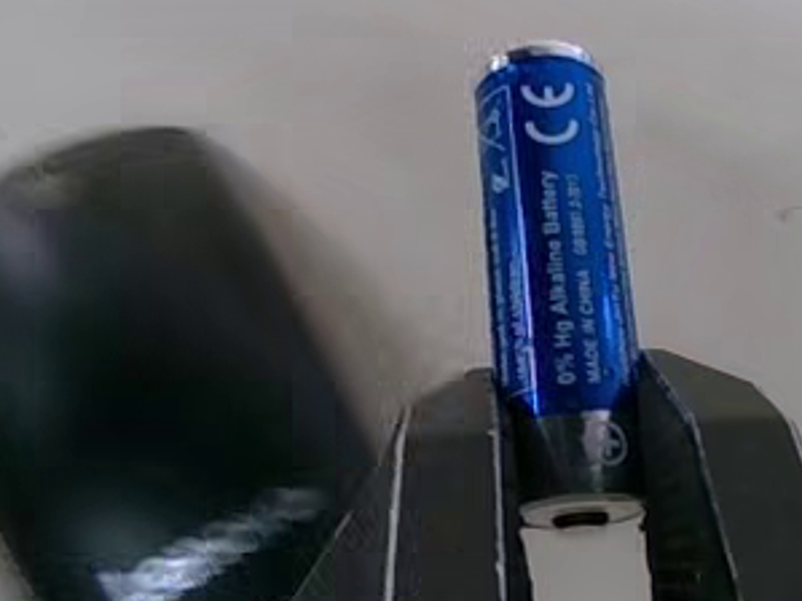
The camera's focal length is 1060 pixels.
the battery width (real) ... 0.5 in
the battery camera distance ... 4.0 in
